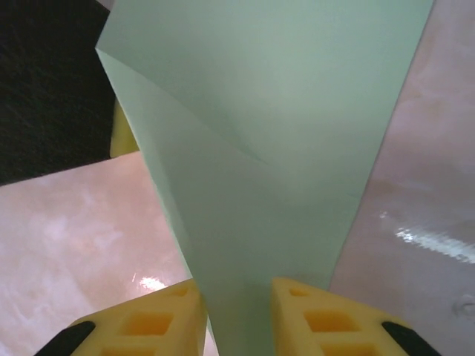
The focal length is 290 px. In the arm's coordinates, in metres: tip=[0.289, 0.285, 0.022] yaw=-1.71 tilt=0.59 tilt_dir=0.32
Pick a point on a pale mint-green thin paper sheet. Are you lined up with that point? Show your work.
Pale mint-green thin paper sheet: pixel (257, 103)
Where the gripper would land: (249, 280)
Error right in the image: about 0.005 m
Error up in the image: about 0.064 m
Image right, in the arm's axes = (cos(yaw), sin(yaw)) = (cos(-1.71), sin(-1.71)) = (-0.139, -0.990)
Image up, in the arm's axes = (-sin(yaw), cos(yaw)) = (0.990, -0.139)
Move = error right * image right + error up * image up = 0.005 * (-0.139, -0.990) + 0.064 * (0.990, -0.139) = (0.063, -0.014) m
Target = tip + move = (0.289, 0.285) + (0.063, -0.014) = (0.352, 0.271) m
Distance to move = sqrt(0.063^2 + (-0.014)^2) = 0.065 m
Lined up (within 0.02 m)? 0.065 >= 0.02, so no
